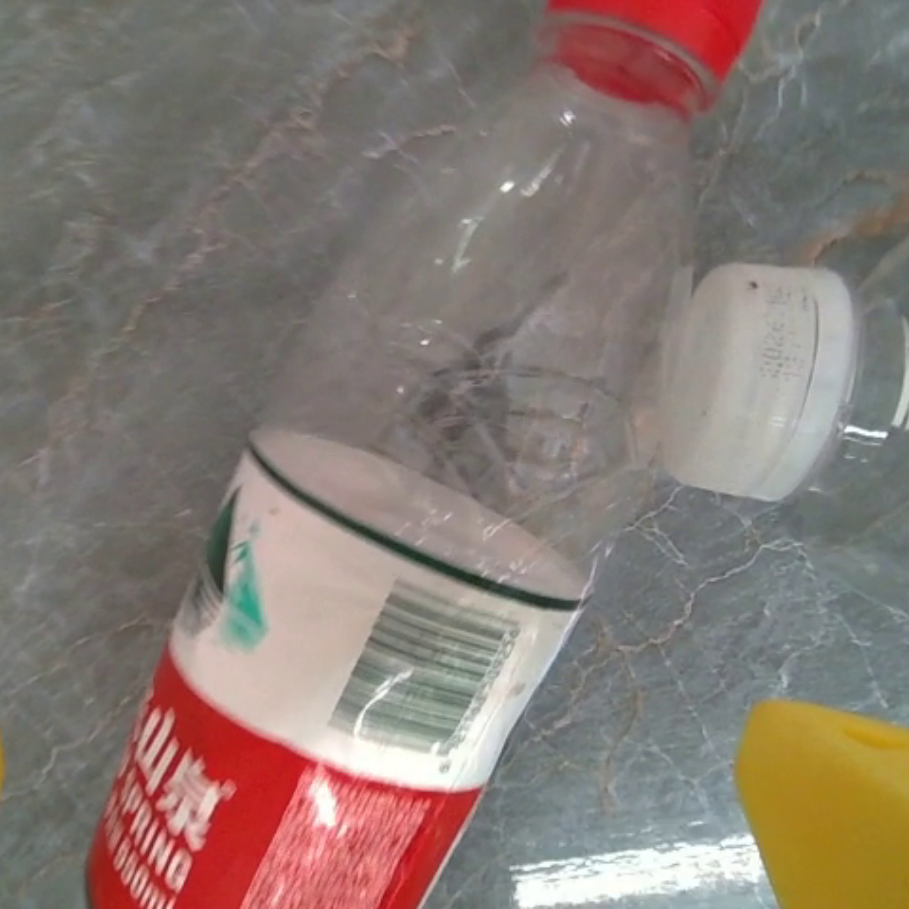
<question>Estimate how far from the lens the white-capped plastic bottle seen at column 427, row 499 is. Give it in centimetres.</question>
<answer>approximately 10.9 centimetres</answer>
